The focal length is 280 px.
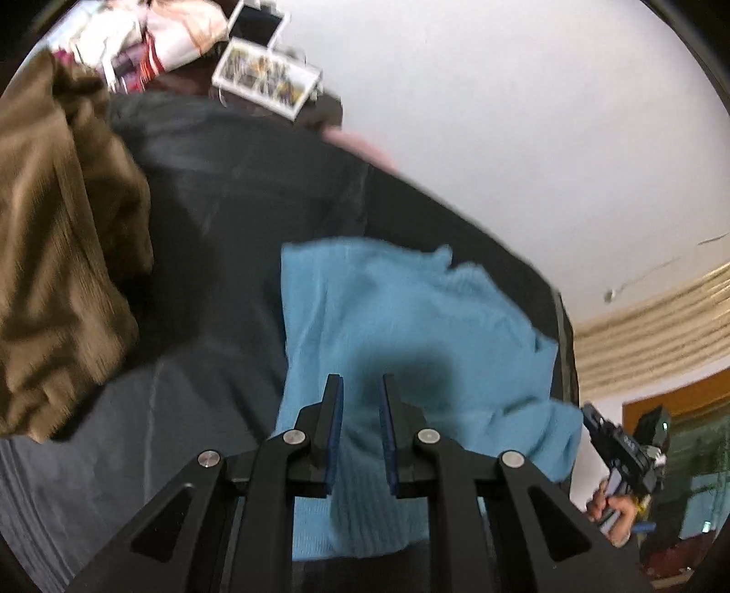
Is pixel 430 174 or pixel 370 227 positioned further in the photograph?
pixel 430 174

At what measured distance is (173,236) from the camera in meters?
0.203

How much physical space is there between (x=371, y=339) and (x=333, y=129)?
783 millimetres

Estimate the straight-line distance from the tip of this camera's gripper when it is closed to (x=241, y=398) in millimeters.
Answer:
118

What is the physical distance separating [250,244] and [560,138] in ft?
3.005

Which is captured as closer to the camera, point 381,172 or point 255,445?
point 255,445

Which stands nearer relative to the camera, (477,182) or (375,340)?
(375,340)

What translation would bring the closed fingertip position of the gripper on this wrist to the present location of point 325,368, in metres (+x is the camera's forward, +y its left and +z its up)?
(0.089, 0.027, -0.012)

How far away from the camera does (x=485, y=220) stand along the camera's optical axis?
3.021ft

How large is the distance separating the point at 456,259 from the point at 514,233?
2.212ft

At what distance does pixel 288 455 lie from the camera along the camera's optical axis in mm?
69

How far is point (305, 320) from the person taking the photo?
0.722 ft

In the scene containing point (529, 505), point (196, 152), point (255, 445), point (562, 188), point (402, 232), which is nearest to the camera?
point (529, 505)

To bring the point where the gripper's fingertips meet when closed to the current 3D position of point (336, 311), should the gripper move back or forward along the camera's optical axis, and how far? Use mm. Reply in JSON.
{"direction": "forward", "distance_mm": 102}

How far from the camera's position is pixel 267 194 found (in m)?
0.274

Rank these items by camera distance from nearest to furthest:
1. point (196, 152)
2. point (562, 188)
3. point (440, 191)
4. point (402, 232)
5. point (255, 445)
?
point (255, 445) < point (196, 152) < point (402, 232) < point (562, 188) < point (440, 191)

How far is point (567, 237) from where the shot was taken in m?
0.805

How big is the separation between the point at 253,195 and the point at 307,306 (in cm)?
14.2

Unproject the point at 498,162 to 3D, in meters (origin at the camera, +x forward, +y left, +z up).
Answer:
(0.738, -0.450, 0.483)

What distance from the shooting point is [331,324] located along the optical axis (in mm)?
230

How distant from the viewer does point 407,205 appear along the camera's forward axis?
404 mm

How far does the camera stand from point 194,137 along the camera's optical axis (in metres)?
0.239

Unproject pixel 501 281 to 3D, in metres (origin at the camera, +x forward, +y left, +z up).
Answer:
(0.468, -0.261, 0.054)

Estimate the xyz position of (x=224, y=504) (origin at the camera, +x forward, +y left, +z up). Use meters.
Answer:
(0.057, 0.037, -0.053)

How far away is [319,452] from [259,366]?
0.516 feet

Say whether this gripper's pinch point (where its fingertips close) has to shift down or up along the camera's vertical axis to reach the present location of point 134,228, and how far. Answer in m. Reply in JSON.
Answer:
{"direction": "up", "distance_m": 0.092}

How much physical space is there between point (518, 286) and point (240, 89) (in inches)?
33.48
